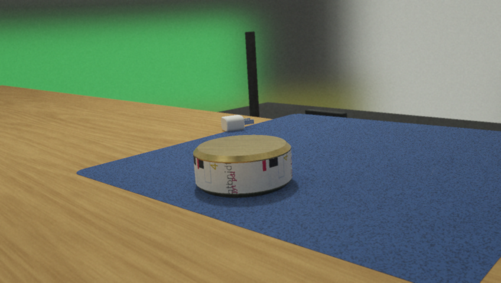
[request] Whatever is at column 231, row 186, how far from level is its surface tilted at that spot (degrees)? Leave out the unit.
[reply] 90
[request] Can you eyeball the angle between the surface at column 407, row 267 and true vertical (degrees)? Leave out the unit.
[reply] 90
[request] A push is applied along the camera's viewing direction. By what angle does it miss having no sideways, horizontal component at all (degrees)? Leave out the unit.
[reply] 77
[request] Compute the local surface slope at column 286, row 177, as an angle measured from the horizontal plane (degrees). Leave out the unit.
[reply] 90
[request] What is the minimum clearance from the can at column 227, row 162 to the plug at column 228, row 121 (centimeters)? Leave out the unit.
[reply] 18
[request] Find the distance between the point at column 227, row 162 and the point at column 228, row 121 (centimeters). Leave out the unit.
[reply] 27
